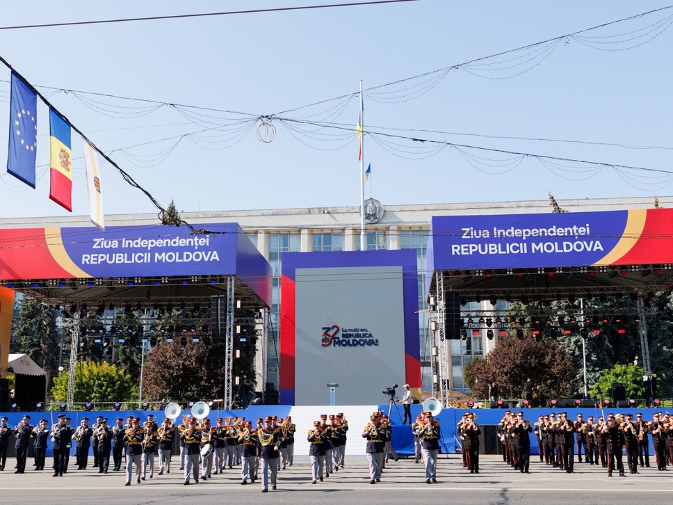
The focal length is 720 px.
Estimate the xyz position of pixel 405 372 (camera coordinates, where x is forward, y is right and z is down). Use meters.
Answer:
(33.31, 3.19, 5.51)

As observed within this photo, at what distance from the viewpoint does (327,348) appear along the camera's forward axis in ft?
110

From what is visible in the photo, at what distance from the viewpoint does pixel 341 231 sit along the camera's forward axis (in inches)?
2689

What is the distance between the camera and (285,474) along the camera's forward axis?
1953cm

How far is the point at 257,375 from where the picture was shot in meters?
65.2

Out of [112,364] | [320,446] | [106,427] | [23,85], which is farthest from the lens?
[112,364]

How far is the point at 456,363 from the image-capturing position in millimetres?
64238

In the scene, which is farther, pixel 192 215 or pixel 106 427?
pixel 192 215

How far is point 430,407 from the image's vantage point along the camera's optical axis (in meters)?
21.5

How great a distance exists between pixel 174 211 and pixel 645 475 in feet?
126

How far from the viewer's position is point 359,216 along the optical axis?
2699 inches

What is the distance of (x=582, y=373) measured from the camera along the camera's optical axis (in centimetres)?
4775

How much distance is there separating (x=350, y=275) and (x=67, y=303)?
1363 centimetres

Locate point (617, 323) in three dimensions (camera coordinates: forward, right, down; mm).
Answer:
(33438, 13052, 3284)

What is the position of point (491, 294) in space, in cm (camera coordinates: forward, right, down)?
(3231, 693, 188)

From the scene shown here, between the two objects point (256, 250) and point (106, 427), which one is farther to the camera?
point (256, 250)

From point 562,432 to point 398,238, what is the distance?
47.3 metres

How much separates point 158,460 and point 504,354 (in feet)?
70.8

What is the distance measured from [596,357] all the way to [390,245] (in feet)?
82.6

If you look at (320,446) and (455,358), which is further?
(455,358)

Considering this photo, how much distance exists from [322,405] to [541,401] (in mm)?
9564

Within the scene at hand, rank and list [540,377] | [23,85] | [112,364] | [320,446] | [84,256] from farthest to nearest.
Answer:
[112,364]
[540,377]
[84,256]
[320,446]
[23,85]

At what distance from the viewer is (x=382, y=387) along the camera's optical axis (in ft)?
108
